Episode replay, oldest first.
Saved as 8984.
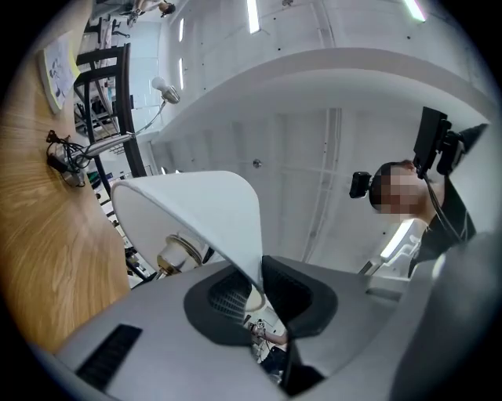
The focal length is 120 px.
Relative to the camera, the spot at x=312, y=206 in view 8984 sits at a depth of 2.66m.
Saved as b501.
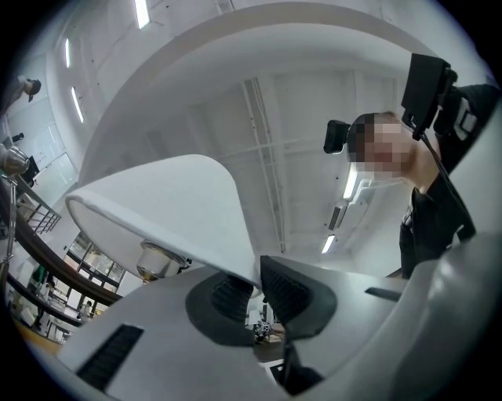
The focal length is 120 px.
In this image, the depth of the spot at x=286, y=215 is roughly 3.27m.
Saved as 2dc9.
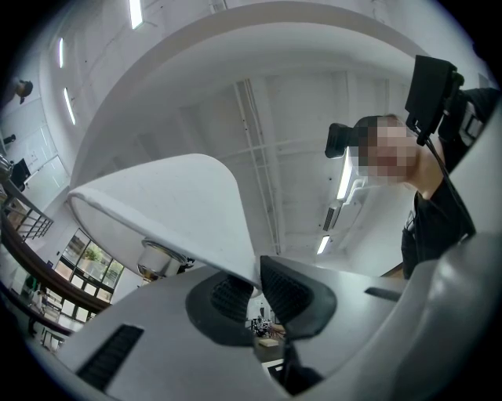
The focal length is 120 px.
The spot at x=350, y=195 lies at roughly 1.92m from the camera.
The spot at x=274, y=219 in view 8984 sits 3.68m from the camera.
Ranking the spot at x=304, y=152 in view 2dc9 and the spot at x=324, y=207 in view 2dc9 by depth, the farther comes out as the spot at x=324, y=207 in view 2dc9.
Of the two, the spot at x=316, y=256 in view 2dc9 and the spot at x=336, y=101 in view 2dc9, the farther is the spot at x=316, y=256 in view 2dc9.
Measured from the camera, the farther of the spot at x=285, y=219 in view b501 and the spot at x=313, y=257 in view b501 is the spot at x=313, y=257 in view b501.
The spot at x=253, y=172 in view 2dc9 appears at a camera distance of 2.54m.
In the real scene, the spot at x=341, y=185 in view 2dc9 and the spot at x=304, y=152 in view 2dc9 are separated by 0.94m, point to point.
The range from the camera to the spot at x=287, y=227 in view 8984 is 3.49m.
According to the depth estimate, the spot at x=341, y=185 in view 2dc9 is 1.84m from the camera.
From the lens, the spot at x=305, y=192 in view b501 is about 2.72m away.
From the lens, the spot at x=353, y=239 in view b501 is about 3.31m away.
